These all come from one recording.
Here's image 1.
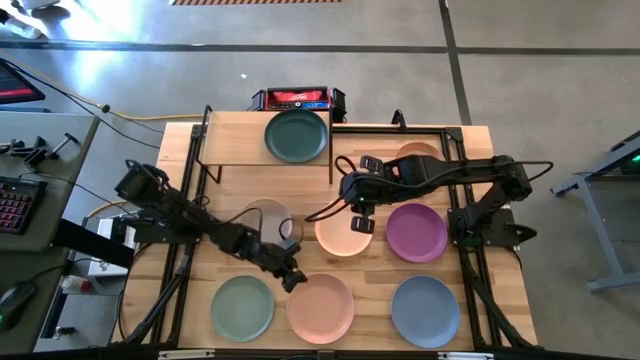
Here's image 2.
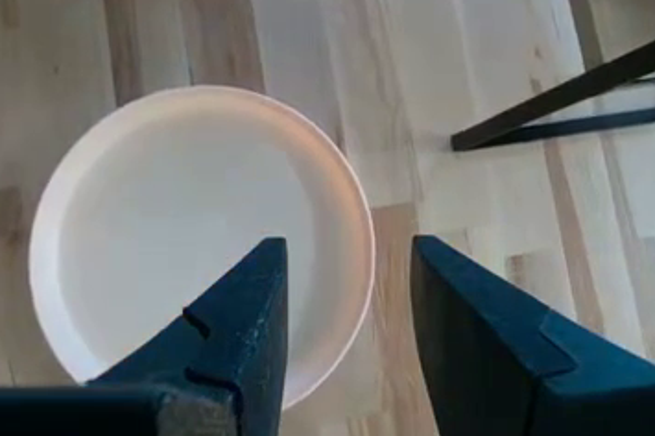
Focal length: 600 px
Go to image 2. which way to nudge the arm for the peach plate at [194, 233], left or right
Left
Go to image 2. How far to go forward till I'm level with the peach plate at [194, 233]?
21.2 cm
